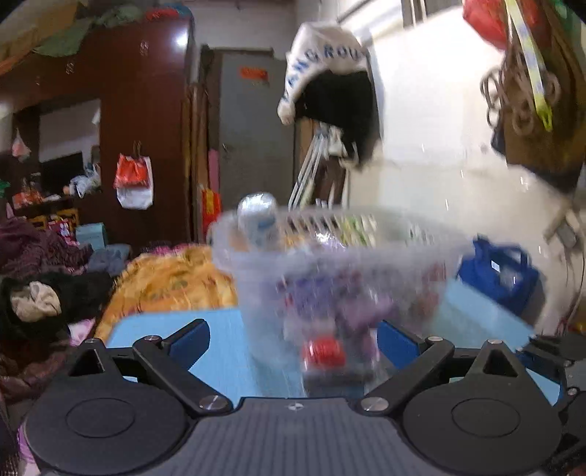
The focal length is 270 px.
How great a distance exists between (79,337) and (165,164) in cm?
173.5

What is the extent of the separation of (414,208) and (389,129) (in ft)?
1.368

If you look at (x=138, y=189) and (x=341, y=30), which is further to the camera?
(x=138, y=189)

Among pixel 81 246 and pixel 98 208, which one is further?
pixel 98 208

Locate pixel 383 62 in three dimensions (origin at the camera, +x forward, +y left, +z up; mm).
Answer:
(1055, -456, 998)

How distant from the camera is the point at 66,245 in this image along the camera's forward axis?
1.067 m

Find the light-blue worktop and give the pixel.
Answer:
(174, 326)

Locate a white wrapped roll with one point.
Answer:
(257, 219)

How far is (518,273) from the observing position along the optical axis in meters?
0.551

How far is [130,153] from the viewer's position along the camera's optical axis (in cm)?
186.7

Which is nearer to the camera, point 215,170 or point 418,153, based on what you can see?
point 418,153

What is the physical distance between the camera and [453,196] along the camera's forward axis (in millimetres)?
841

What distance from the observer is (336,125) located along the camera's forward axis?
3.928ft

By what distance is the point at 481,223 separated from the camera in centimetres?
73.2

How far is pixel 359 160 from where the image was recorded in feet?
4.712

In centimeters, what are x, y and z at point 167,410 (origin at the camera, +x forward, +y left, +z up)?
(5.7, 3.2, -3.8)

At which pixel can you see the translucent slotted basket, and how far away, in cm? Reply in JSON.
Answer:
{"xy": [366, 252], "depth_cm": 20.3}

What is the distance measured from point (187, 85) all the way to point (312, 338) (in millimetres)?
2506

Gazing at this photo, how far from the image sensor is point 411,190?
1.070 metres

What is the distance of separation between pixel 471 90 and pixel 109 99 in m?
2.505
